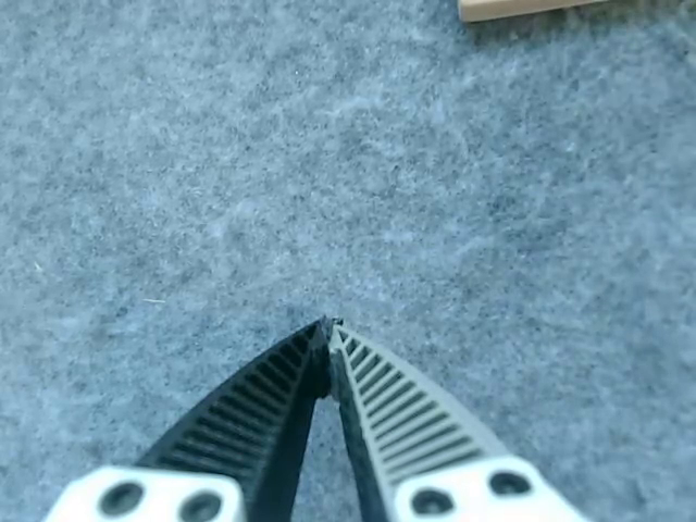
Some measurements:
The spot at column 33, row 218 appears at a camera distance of 15.4 centimeters.
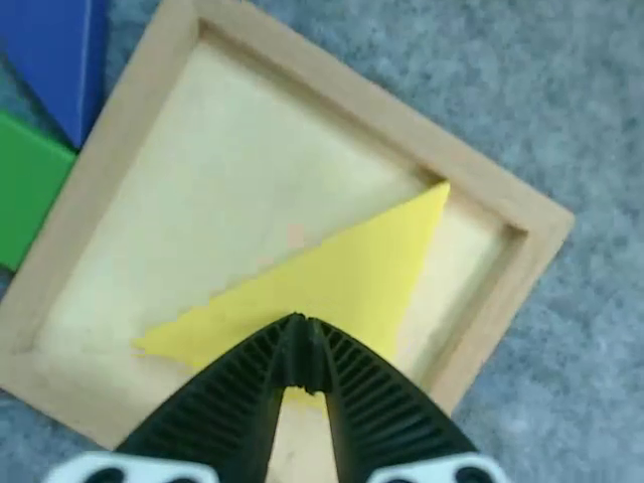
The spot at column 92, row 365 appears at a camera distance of 11.5 centimeters.
